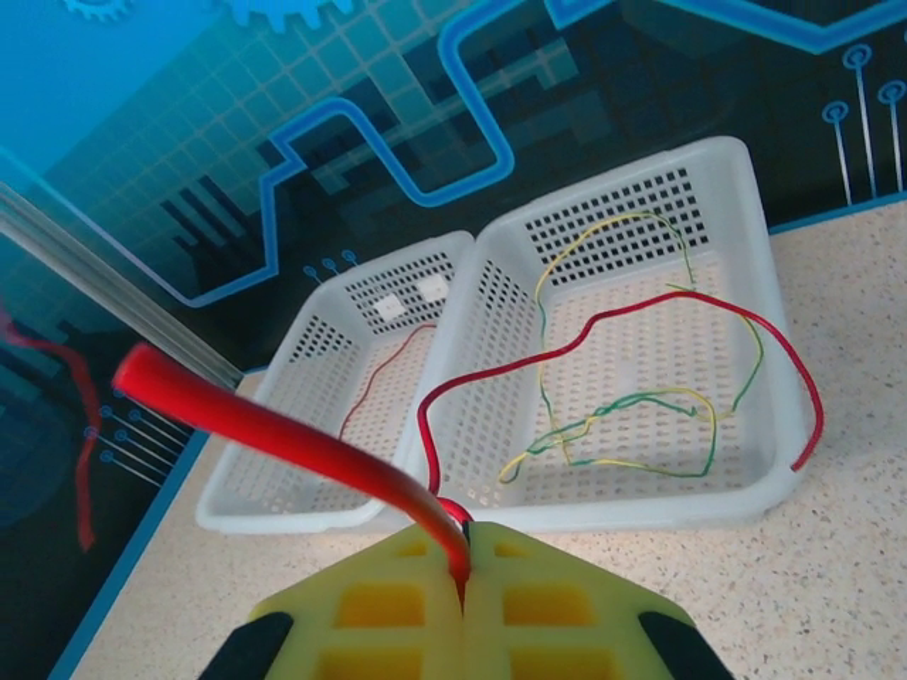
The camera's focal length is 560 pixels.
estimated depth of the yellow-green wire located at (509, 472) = 0.480 m.
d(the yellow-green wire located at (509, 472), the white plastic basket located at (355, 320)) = 0.352 m.
